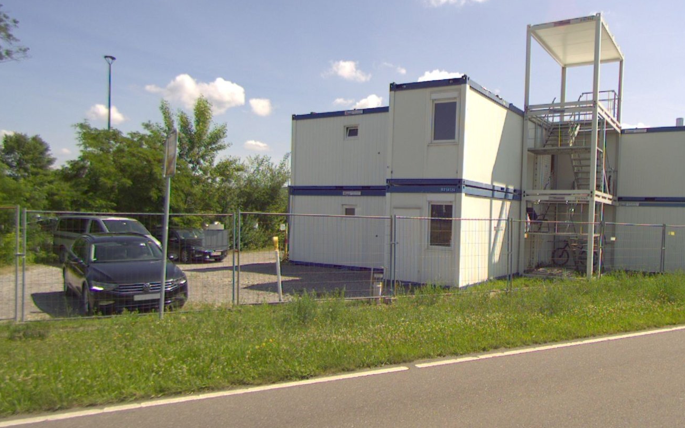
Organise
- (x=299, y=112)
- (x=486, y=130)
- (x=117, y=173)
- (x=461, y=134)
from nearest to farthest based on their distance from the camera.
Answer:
(x=461, y=134), (x=486, y=130), (x=299, y=112), (x=117, y=173)

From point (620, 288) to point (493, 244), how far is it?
508cm

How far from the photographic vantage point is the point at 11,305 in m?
11.6

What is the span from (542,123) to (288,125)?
31.3 ft

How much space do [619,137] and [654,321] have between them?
1448 centimetres

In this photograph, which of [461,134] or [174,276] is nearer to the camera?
[174,276]

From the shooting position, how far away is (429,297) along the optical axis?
10220 mm

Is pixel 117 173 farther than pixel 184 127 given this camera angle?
No

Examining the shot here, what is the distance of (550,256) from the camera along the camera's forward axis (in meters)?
21.3

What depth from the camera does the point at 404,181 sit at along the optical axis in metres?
15.4

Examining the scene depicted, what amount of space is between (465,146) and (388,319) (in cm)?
786

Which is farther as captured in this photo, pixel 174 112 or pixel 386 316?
pixel 174 112

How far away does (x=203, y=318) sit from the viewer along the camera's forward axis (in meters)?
7.82

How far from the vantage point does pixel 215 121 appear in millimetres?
30966

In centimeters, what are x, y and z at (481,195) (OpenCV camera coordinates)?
(414, -53, 1508)

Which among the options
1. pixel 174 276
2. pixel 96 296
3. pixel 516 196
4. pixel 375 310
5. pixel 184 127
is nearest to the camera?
pixel 375 310

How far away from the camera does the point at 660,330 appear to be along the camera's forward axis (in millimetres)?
7097

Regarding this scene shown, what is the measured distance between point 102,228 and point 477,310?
16.2 metres

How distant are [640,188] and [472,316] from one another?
15.5 meters

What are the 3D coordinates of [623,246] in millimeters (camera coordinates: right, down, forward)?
(11347, 1257, 19768)

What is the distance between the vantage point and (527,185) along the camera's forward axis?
18641 mm

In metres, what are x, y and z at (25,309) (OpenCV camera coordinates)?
(-6.12, 1.81, 10.97)

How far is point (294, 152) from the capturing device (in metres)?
20.7
